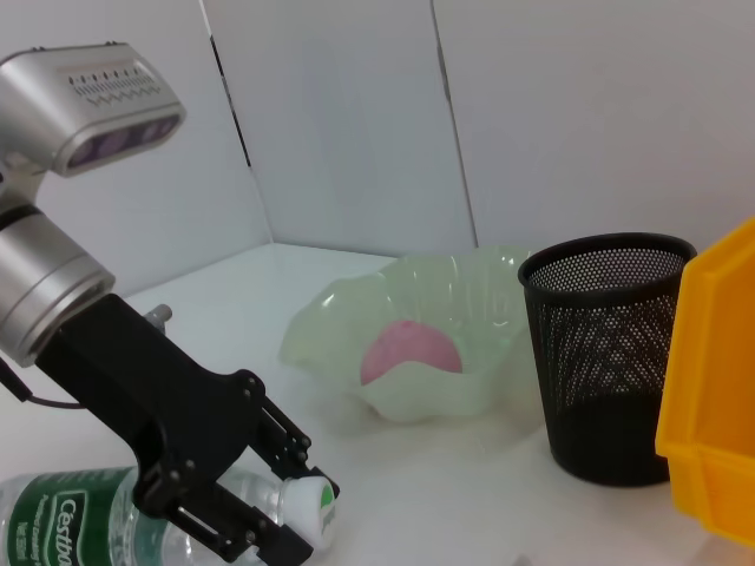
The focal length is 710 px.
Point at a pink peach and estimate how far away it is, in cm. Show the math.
Location: (406, 351)
Opposite edges: (364, 355), (453, 343)
Size in pixels = √((453 − 364)² + (355 − 343)²) = 90 px
True size ≈ 5.9 cm
Distance = focal length × true size / size in pixels = 710 × 5.9 / 90 = 46.5 cm
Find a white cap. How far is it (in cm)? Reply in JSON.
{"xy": [315, 504], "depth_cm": 33.7}
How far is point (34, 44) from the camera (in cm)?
79.2
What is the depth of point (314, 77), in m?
0.799
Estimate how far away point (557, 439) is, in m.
0.373
